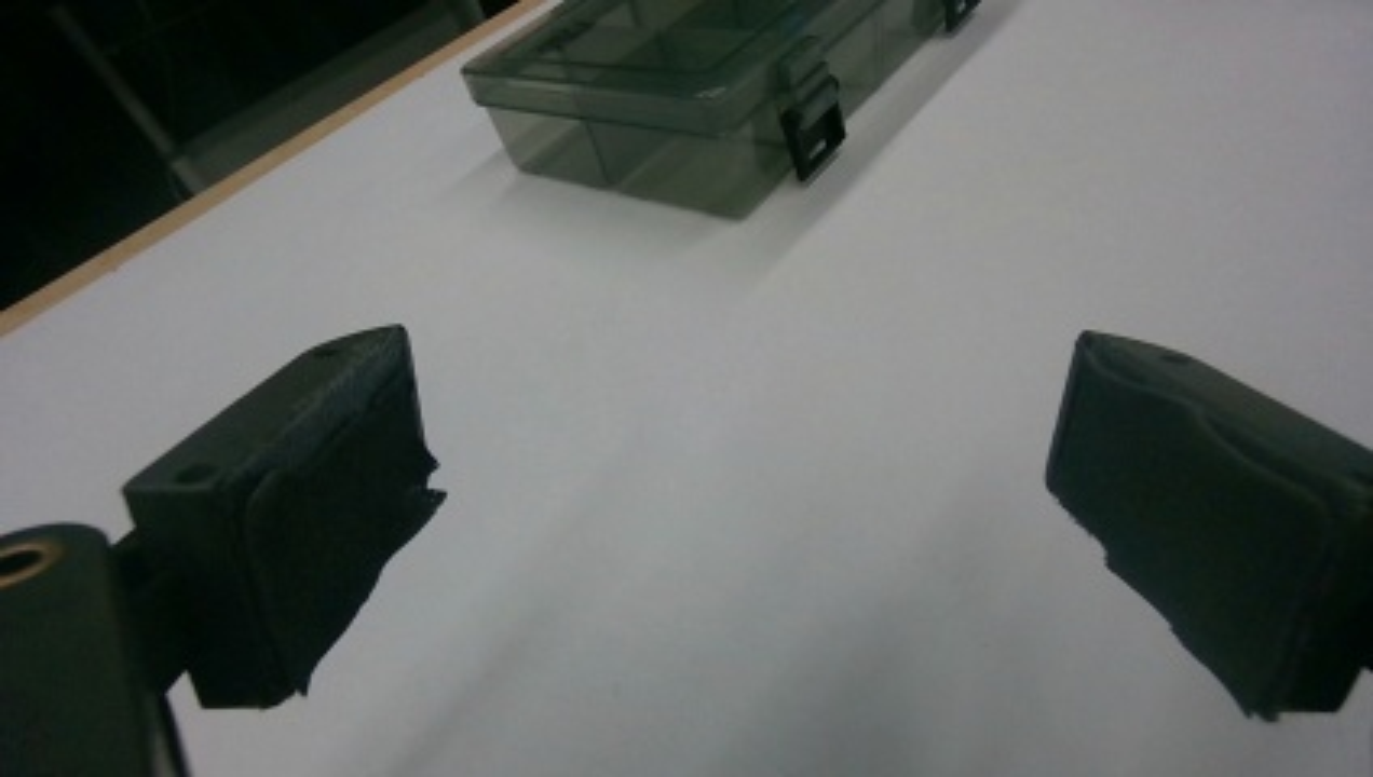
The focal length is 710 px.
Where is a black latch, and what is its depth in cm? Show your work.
Pixel: (814, 121)
Edges: (799, 48), (820, 165)
Apparent size = √((820 − 799)² + (165 − 48)²) = 119 px
Actual size ≈ 3.9 cm
Depth = focal length × actual size ÷ apparent size = 710 × 3.9 ÷ 119 = 23.3 cm
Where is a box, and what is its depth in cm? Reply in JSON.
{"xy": [665, 101], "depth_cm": 21.8}
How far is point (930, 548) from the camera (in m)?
0.144
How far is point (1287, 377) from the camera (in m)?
0.151
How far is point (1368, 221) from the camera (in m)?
0.176
